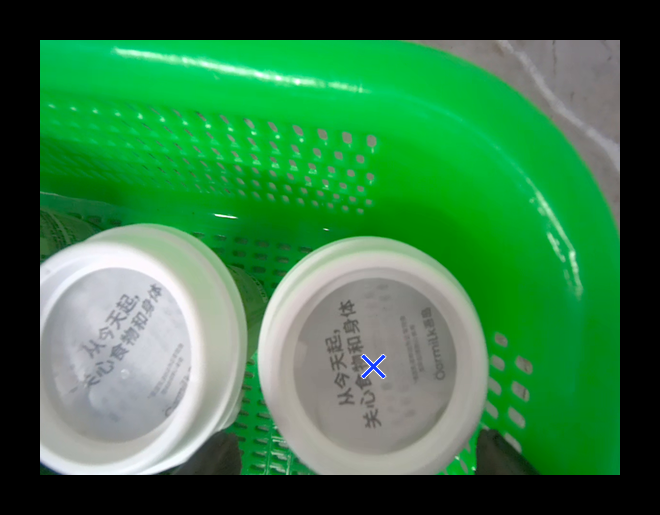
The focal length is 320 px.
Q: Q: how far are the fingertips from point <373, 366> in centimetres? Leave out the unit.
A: 2.2
